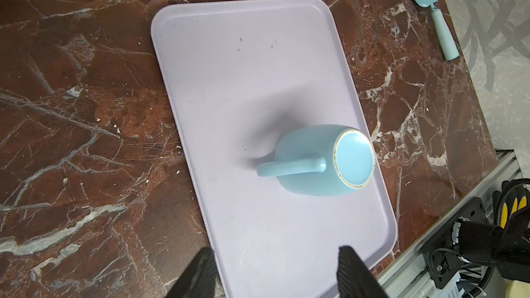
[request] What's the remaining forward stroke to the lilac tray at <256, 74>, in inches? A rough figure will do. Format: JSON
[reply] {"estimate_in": 11}
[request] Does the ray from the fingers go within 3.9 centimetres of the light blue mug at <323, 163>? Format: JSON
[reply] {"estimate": false}
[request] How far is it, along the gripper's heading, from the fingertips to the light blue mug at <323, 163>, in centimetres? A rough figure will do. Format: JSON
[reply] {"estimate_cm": 15}
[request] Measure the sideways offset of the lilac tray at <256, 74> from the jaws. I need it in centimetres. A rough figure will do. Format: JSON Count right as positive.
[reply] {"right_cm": -2}
